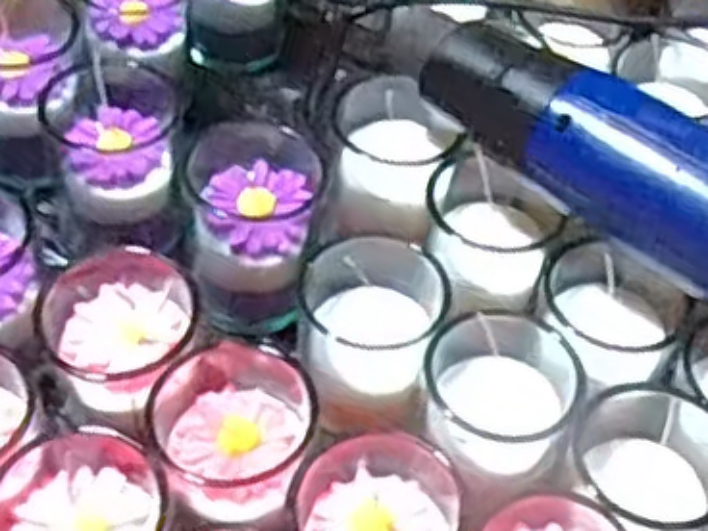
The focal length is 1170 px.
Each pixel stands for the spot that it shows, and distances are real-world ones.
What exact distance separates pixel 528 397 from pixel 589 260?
89 millimetres

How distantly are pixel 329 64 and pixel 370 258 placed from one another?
10.05 inches

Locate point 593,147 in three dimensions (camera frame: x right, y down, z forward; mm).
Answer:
(111, -55, 539)

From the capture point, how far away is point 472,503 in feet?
1.687

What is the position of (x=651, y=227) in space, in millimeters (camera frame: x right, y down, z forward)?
(135, -17, 524)

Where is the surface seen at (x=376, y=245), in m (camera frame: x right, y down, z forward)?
(0.011, -0.010, 0.559)

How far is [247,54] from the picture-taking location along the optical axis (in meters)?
0.778

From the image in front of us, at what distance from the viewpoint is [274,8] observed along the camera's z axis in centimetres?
73.6

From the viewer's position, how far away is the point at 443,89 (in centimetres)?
57.7

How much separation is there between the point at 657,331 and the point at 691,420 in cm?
6.5

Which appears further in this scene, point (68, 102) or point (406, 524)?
point (68, 102)

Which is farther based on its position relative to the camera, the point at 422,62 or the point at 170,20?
the point at 170,20

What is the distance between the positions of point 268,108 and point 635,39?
23.6 cm

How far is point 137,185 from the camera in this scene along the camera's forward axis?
619 millimetres

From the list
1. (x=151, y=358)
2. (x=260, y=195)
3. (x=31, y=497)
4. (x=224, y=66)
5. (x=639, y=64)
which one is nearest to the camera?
(x=31, y=497)

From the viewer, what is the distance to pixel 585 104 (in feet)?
1.767

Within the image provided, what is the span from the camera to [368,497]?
19.39 inches

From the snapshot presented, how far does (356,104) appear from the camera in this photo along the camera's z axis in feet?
2.052

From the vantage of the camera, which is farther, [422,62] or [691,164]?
[422,62]

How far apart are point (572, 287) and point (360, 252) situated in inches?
4.58

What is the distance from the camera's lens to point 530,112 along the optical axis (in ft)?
1.819

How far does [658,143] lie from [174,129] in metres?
0.260

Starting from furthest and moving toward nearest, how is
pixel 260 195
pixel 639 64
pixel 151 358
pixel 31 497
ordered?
pixel 639 64 > pixel 260 195 > pixel 151 358 > pixel 31 497
